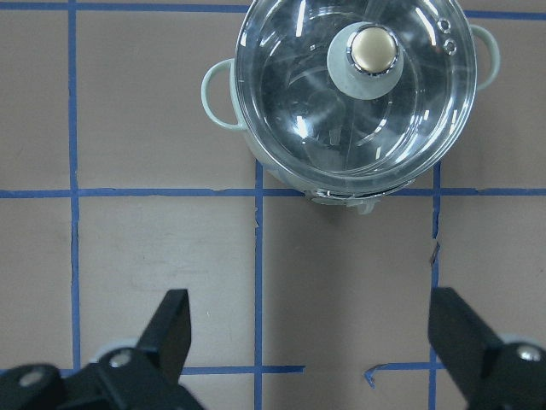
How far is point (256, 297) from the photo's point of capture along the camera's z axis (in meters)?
0.529

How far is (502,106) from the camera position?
1.754 feet

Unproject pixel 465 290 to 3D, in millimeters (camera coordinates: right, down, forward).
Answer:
(252, 118, 541)

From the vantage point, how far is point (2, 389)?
9.0cm

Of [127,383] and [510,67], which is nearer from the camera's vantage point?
[127,383]

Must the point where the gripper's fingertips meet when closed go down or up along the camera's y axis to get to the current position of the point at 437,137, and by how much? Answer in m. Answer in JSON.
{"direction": "up", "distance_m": 0.105}

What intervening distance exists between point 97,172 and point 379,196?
0.353 m

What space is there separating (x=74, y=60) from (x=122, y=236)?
232 mm

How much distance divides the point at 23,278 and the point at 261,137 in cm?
37.4

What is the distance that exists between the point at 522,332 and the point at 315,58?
46.1 centimetres

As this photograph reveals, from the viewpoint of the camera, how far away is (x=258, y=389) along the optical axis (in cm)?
53.3

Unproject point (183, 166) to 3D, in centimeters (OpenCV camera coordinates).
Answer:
(-12.5, -4.9, 51.8)

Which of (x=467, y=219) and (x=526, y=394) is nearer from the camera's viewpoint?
(x=526, y=394)

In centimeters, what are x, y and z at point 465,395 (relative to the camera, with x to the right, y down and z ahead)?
(5.5, 5.6, 11.7)

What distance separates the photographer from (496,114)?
53.4cm

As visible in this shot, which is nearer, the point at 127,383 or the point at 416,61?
the point at 127,383

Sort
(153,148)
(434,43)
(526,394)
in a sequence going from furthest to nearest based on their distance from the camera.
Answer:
(153,148) → (434,43) → (526,394)

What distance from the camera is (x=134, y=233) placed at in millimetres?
518

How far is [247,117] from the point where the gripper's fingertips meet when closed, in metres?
0.262

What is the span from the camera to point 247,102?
388 mm

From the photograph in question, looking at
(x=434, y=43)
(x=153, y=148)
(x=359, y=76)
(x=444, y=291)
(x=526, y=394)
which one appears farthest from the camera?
(x=153, y=148)

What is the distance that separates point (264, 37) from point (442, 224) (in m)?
0.333

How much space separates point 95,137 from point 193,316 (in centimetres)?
26.4

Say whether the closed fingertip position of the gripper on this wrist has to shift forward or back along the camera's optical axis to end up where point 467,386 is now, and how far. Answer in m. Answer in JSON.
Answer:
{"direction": "back", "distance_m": 0.045}

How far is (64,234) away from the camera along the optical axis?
513 millimetres

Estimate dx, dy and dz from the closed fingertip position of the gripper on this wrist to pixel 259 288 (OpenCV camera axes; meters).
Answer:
(-0.038, 0.073, 0.369)

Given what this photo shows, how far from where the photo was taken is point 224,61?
394mm
